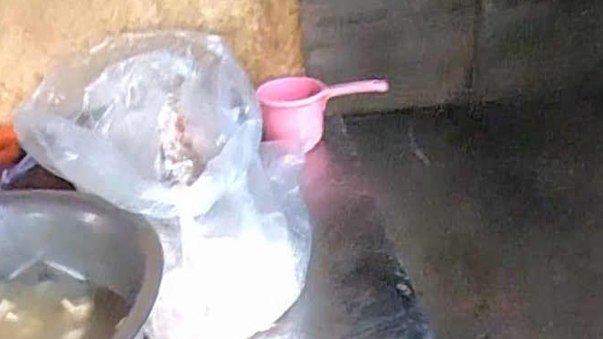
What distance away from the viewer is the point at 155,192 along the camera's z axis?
66.3 cm

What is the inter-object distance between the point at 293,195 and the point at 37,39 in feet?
2.110

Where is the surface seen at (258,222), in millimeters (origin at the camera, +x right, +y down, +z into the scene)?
(-55, 68, 735)

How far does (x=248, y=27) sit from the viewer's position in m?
1.203

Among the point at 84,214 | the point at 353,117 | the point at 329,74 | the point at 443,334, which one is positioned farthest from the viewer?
the point at 329,74

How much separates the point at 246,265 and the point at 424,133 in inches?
24.88

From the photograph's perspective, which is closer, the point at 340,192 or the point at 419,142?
the point at 340,192

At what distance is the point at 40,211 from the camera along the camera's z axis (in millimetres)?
734

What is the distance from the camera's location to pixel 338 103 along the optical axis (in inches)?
45.85

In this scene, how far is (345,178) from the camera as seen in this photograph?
1047mm

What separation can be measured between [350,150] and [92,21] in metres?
0.591

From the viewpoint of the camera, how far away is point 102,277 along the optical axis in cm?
71.8

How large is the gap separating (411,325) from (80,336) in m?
0.388

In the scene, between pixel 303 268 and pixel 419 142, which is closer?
pixel 303 268

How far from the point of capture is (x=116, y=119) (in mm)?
823

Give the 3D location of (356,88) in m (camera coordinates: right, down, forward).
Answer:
(0.108, -0.159, 1.124)

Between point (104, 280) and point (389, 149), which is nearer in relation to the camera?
point (104, 280)

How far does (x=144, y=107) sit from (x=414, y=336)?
1.613 feet

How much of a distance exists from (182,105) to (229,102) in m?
0.069

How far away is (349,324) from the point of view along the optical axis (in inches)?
28.49

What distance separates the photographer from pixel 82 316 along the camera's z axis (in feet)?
2.213

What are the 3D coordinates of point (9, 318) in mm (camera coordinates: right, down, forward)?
(-343, 176, 687)

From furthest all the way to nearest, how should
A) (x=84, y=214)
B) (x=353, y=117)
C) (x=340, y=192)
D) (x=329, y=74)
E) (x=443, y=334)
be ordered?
1. (x=329, y=74)
2. (x=353, y=117)
3. (x=340, y=192)
4. (x=84, y=214)
5. (x=443, y=334)
